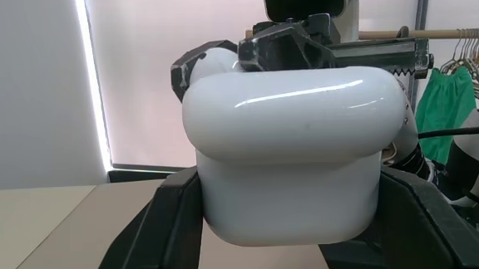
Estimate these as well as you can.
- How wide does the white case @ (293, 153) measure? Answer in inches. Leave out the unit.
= 1.9
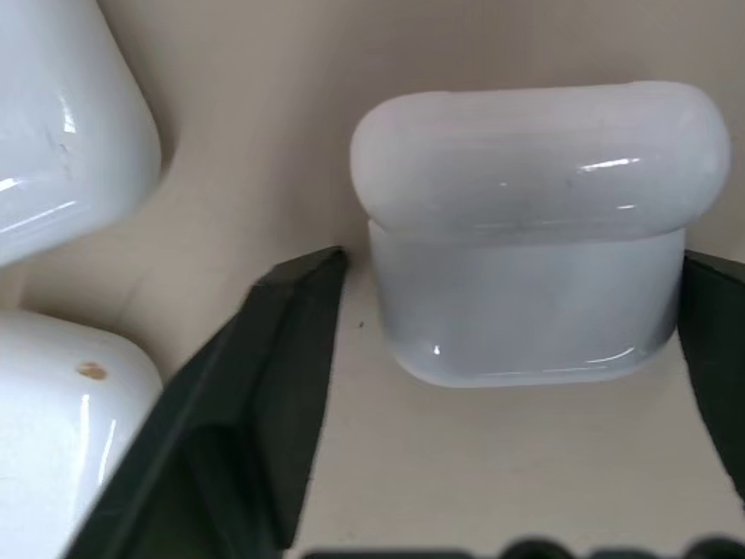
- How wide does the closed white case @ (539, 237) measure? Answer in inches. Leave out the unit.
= 1.8
